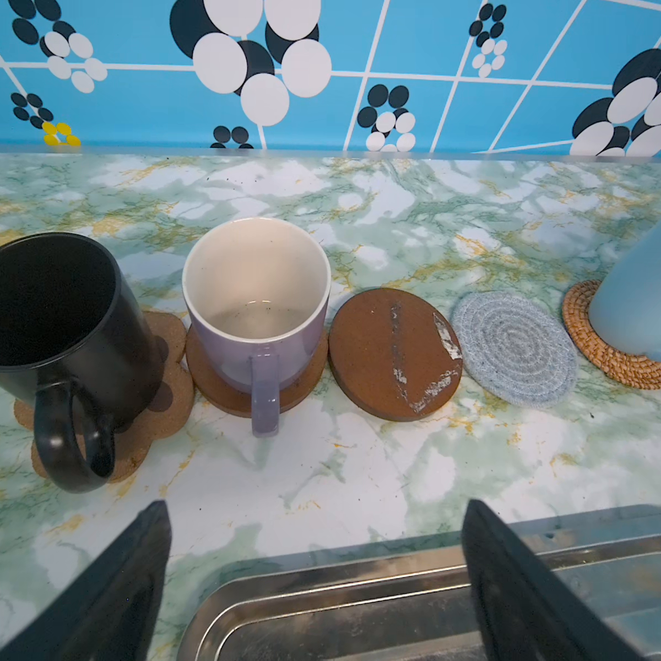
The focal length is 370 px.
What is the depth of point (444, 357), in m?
0.299
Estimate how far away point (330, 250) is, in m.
0.365
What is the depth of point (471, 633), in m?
0.214
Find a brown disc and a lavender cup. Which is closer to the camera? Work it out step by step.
Brown disc: pixel (392, 338), depth ≈ 30.4 cm
Lavender cup: pixel (256, 276), depth ≈ 27.4 cm
Compare the depths: 27.4 < 30.4
Closer to the camera: lavender cup
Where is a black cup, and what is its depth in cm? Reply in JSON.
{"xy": [43, 320], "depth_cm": 23.7}
